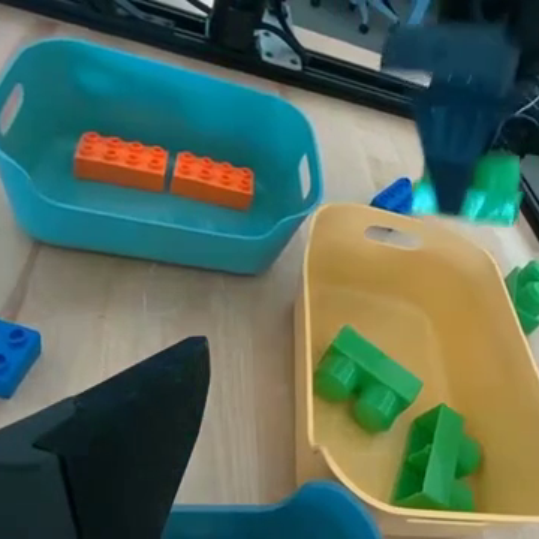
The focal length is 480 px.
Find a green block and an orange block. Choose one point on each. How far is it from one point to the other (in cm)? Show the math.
Green block: pixel (355, 373), depth ≈ 30.1 cm
Orange block: pixel (116, 162), depth ≈ 34.9 cm
Gap in the image plane ≈ 22.4 cm
Depth gap = 34.9 - 30.1 = 4.8 cm
Total distance = √(gap in the image plane² + depth gap²) = √(22.4² + 4.8²) = 22.9 cm
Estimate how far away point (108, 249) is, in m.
0.31
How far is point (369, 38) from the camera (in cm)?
318.4
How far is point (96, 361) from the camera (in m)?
0.27
